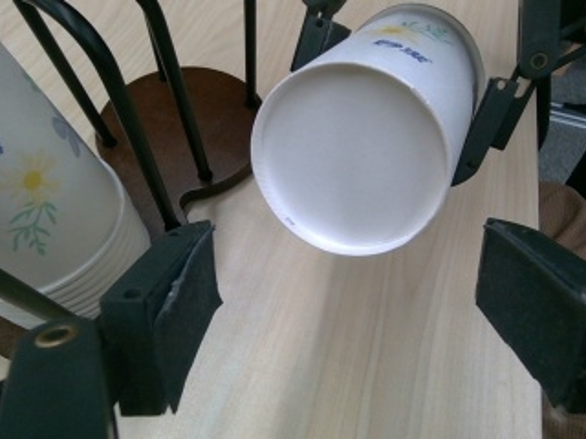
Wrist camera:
Set the gripper width for the white paper cup @ 365,119: how wide is it?
[A] 3.2 in
[B] 1.1 in
[C] 1.9 in
[D] 5.5 in
Answer:
C
How far does the camera sit from the white paper cup @ 365,119?
[A] 5.9 in
[B] 3.8 in
Answer:
B
